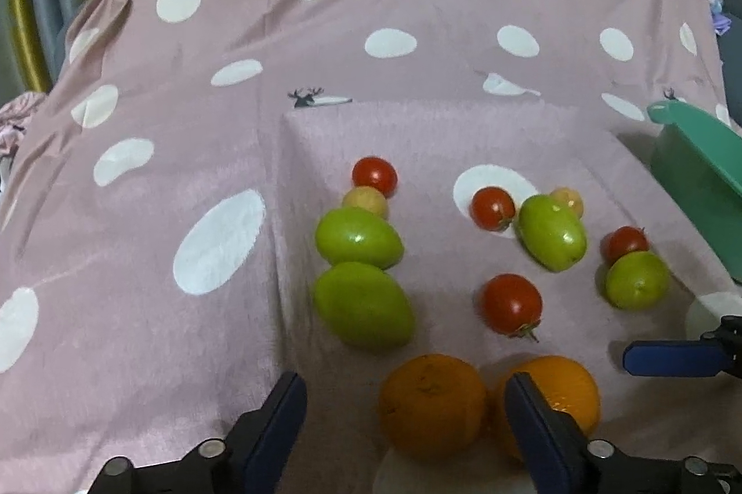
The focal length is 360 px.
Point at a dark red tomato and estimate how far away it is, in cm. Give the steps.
Pixel: (372, 171)
Endpoints: (354, 167), (397, 182)
Size in pixels = √((397 − 354)² + (182 − 167)²) = 46 px
True size ≈ 2.9 cm
Distance from the camera = focal length × true size / size in pixels = 360 × 2.9 / 46 = 22.7 cm
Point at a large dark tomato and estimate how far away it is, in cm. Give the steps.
Pixel: (510, 302)
Endpoints: (480, 302), (542, 308)
Size in pixels = √((542 − 480)² + (308 − 302)²) = 62 px
True size ≈ 3.1 cm
Distance from the camera = focal length × true size / size in pixels = 360 × 3.1 / 62 = 18.0 cm
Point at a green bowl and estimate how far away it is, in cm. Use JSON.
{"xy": [697, 176], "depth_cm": 19.0}
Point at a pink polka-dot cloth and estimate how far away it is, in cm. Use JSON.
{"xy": [143, 307], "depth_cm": 16.4}
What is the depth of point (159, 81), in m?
0.325
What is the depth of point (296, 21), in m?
0.380
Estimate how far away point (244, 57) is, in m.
0.372
